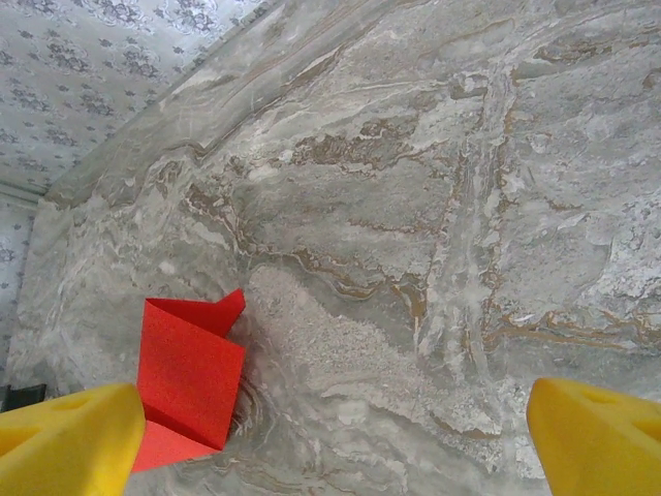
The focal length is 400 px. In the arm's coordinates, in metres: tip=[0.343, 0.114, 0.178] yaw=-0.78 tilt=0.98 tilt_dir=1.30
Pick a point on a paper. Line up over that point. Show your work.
Paper: at (191, 382)
Where the gripper would land: (514, 399)
Offset right in the picture: about -0.212 m
Offset up in the picture: about 0.015 m
Picture right, in the arm's axes = (cos(yaw), sin(yaw)) = (cos(-0.78), sin(-0.78)) = (0.711, -0.703)
Picture up, in the arm's axes = (-sin(yaw), cos(yaw)) = (0.703, 0.711)
Move = offset right * picture right + offset up * picture up = -0.212 * (0.711, -0.703) + 0.015 * (0.703, 0.711) = (-0.140, 0.160) m
Target = tip + move = (0.343, 0.114) + (-0.140, 0.160) = (0.203, 0.274) m
Distance to move = sqrt((-0.140)^2 + 0.160^2) = 0.213 m
Lined up before moving (within 0.02 m)? 0.213 >= 0.02, so no
